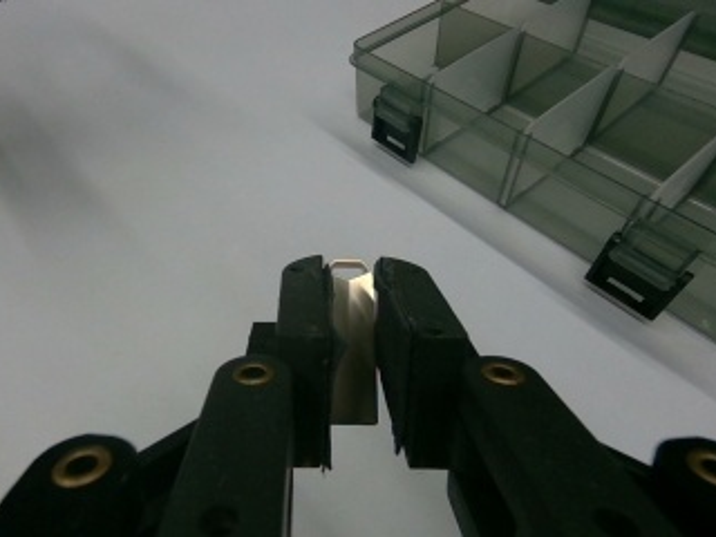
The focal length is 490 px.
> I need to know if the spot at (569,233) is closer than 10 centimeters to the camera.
no
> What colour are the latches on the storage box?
The latches are black.
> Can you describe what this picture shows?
A gripper holds a small, shiny, flat piece over a pale surface, with a see-through divided box at the upper right.
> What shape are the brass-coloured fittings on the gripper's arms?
Round rings
